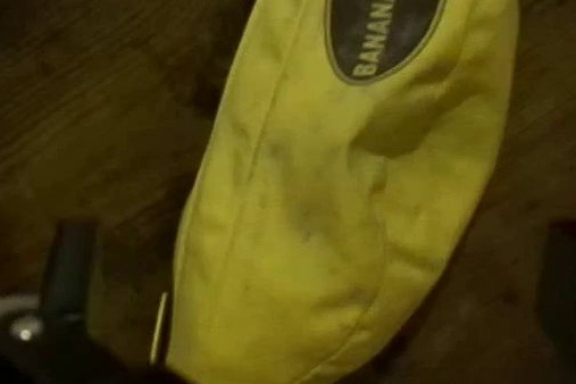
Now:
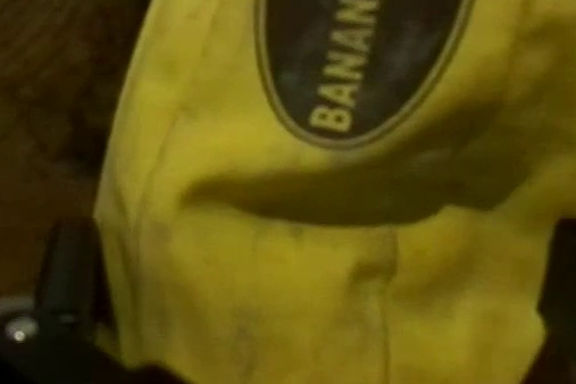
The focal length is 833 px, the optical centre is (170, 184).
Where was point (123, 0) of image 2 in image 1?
[235, 6]
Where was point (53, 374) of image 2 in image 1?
on the gripper
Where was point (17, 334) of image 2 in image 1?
on the gripper
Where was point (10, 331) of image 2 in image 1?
on the gripper
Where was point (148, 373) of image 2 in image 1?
on the gripper
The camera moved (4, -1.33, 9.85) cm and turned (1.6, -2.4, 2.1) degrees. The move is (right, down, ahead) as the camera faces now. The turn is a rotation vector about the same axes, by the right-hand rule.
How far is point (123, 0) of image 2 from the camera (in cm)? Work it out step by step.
Same point in image 1: (235, 6)
Lens distortion: small
Without the rotation = (235, 6) rotated by (-1.6, 2.4, -2.1) degrees = (264, 27)
Disparity in x = 264 − 123 = 141 px
Pixels from centre = 264 − 170 = 94 px
Depth = (focal length × move right − pixels from centre × move ahead) ÷ disparity = (833 × 4 − 94 × 9.85) ÷ 141 = (3332 − 925.9) ÷ 141 = 2406.1 ÷ 141 = 17.1 cm
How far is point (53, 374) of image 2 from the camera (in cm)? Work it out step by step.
Same point in image 1: it moves with the camera, so can't triangulate
Estimated depth ≈ 10.4 cm
